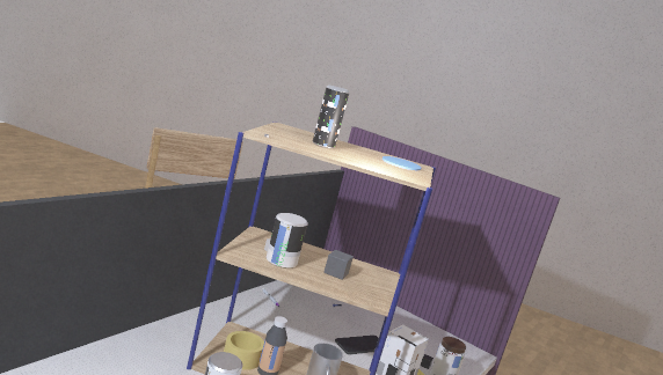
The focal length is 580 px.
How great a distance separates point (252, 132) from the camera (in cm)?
125.2

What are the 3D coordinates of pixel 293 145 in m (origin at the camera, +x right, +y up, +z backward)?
(-0.080, 0.090, -1.233)

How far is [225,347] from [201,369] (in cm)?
8.3

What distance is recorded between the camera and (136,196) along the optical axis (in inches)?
51.69

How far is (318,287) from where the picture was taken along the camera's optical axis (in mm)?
1268

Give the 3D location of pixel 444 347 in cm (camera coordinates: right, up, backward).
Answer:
(29.8, -42.4, -155.5)

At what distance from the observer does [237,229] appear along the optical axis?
65.73 inches

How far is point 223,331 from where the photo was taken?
5.049 ft

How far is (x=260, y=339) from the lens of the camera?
4.777ft

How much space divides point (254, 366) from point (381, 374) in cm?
30.7

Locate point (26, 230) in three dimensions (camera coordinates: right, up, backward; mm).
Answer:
(-590, -84, -1114)

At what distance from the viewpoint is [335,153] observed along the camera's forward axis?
1.264 metres

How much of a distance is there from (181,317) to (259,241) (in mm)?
339

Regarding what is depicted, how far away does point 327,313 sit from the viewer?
1817mm

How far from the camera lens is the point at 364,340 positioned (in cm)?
169.1

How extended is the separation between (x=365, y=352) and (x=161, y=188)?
28.63 inches
